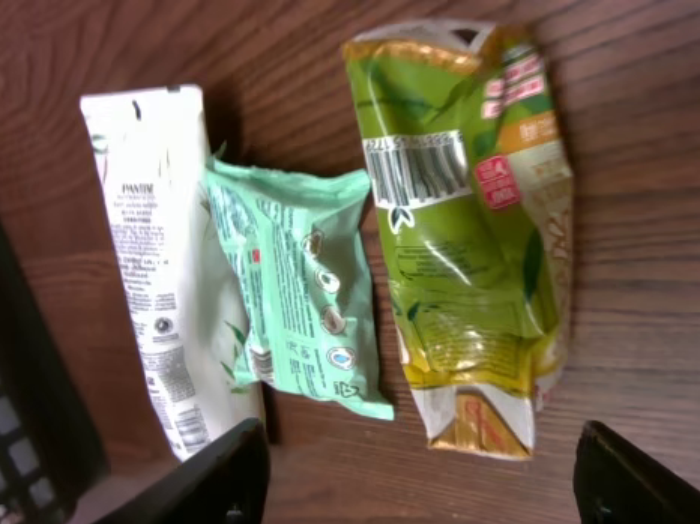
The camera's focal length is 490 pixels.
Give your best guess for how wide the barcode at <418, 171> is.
1.9 cm
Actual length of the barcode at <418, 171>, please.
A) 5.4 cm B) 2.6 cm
B
